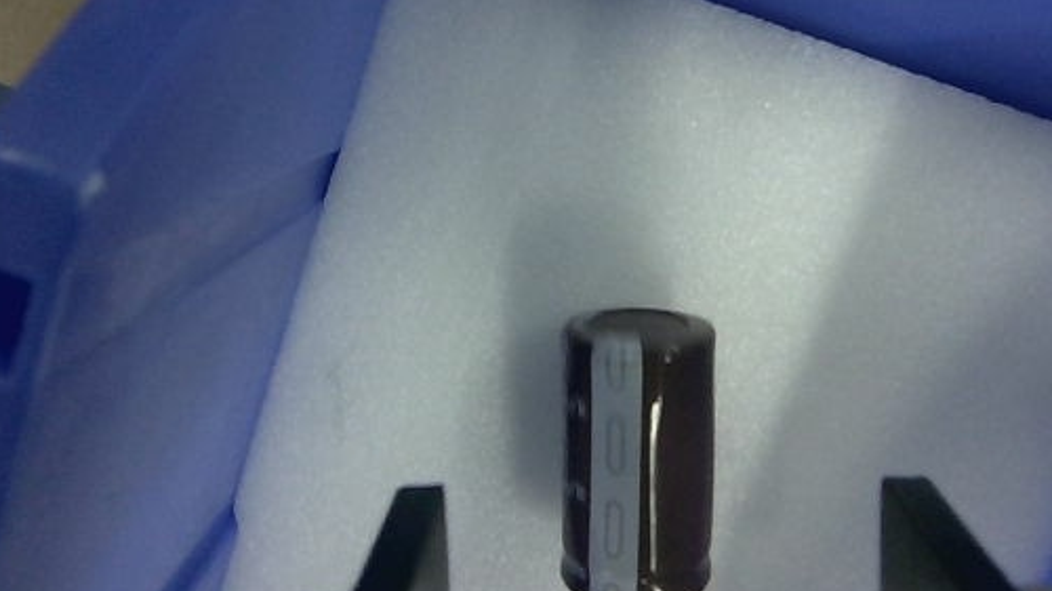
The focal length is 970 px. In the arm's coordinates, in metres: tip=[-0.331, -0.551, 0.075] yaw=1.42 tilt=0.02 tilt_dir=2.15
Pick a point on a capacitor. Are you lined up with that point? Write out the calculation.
Capacitor: pixel (636, 362)
Spot straight below the gripper: (649, 463)
Gap right in the image ~ -0.003 m
Gap up in the image ~ 0.020 m
Image right, in the arm's axes = (cos(yaw), sin(yaw)) = (cos(1.42), sin(1.42)) = (0.150, 0.989)
Image up, in the arm's axes = (-sin(yaw), cos(yaw)) = (-0.989, 0.150)
Move = gap right * image right + gap up * image up = -0.003 * (0.150, 0.989) + 0.020 * (-0.989, 0.150) = (-0.020, 0.000) m
Goal = tip + move = (-0.331, -0.551) + (-0.020, 0.000) = (-0.351, -0.551) m
Length of the move = sqrt((-0.020)**2 + 0.000**2) = 0.02000 m
Lined up (within 0.02 m)? 0.02000 >= 0.02, so no
